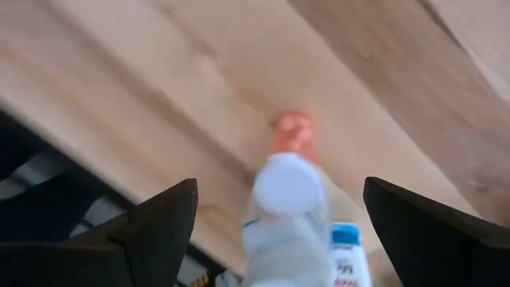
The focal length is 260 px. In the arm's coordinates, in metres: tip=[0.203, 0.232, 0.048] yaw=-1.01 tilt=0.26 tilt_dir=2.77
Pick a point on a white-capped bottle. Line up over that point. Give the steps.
White-capped bottle: pixel (287, 191)
Where the gripper would land: (285, 187)
Error right in the image ≈ 0.002 m
Error up in the image ≈ 0.003 m
Image right, in the arm's axes = (cos(yaw), sin(yaw)) = (cos(-1.01), sin(-1.01)) = (0.532, -0.847)
Image up, in the arm's axes = (-sin(yaw), cos(yaw)) = (0.847, 0.532)
Move = error right · image right + error up · image up = 0.002 · (0.532, -0.847) + 0.003 · (0.847, 0.532) = (0.004, 0.000) m
Target = tip + move = (0.203, 0.232) + (0.004, 0.000) = (0.207, 0.232) m
Length of the move = √(0.004² + 0.000²) = 0.004 m
Lined up before the move (within 0.02 m)? 0.004 < 0.02, so yes
